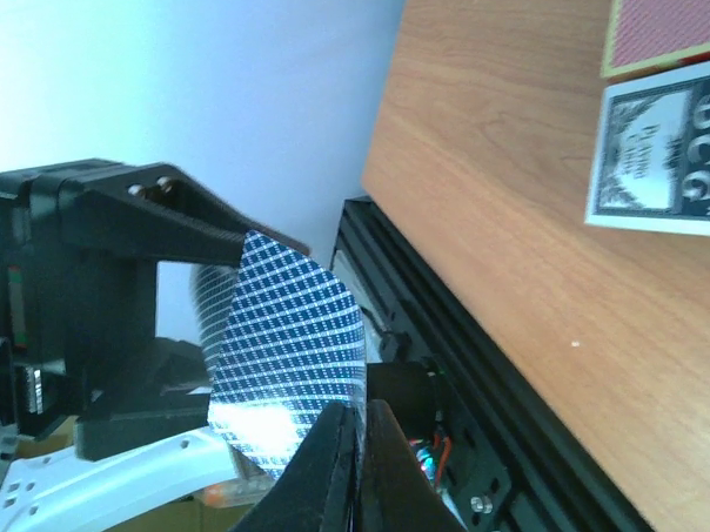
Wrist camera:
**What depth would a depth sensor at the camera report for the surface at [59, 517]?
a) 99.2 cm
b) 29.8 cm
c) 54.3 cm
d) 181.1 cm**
b) 29.8 cm

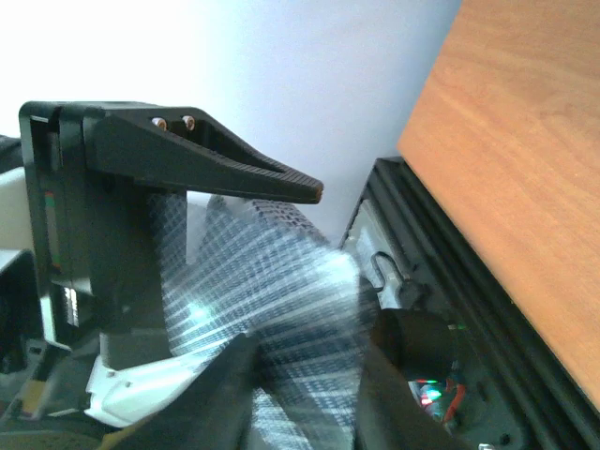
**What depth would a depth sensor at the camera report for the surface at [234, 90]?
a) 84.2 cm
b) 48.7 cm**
b) 48.7 cm

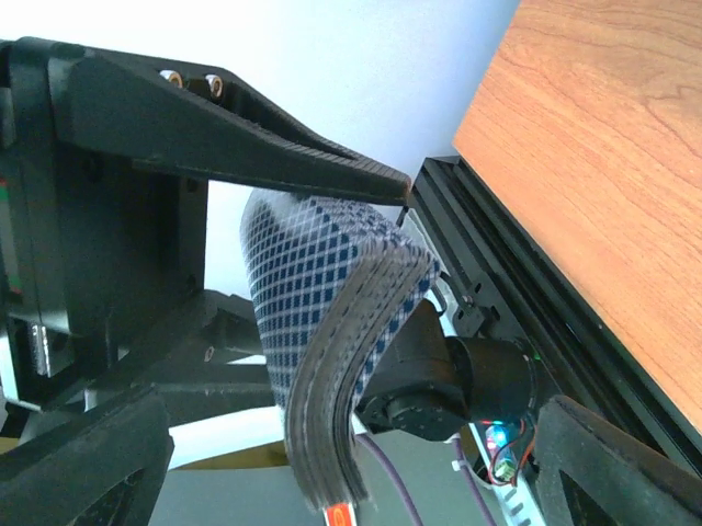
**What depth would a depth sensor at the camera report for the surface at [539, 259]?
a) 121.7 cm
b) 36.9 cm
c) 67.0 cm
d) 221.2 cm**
b) 36.9 cm

